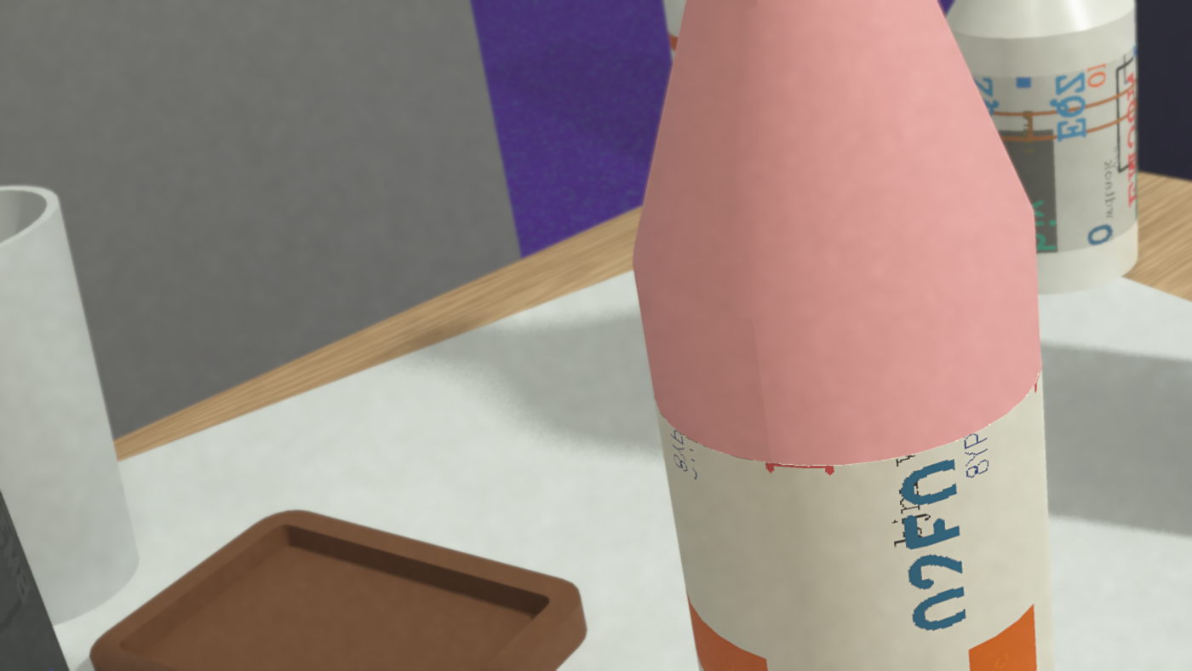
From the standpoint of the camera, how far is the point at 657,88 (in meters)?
3.31

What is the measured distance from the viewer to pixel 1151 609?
1.162ft

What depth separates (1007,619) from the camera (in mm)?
232

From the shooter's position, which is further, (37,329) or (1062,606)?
(37,329)

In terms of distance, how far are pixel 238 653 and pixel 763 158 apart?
9.62 inches

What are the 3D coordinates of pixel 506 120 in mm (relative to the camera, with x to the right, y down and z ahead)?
(-193, -461, 3278)

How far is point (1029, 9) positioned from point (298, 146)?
0.53 metres

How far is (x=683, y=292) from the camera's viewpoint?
0.704 ft

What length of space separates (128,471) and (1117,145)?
339 mm

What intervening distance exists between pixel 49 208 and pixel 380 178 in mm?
548

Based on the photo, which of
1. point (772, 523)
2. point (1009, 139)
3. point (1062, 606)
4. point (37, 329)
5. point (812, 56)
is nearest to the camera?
point (812, 56)

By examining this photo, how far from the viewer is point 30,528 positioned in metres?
0.41

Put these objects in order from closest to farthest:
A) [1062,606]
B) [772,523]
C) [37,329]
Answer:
[772,523]
[1062,606]
[37,329]

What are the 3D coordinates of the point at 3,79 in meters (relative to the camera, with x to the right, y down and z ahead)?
(-0.307, -0.133, 0.793)

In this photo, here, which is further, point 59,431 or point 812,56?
point 59,431

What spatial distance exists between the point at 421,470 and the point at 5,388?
12.9 cm

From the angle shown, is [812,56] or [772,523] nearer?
[812,56]

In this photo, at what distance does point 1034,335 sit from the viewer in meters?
0.22

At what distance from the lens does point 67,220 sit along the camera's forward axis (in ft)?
2.73

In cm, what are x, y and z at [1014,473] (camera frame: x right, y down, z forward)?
(6.1, 2.0, 22.4)

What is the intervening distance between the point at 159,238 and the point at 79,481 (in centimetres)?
47.4

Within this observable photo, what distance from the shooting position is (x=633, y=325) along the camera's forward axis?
21.26 inches

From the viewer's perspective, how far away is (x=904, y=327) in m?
0.20
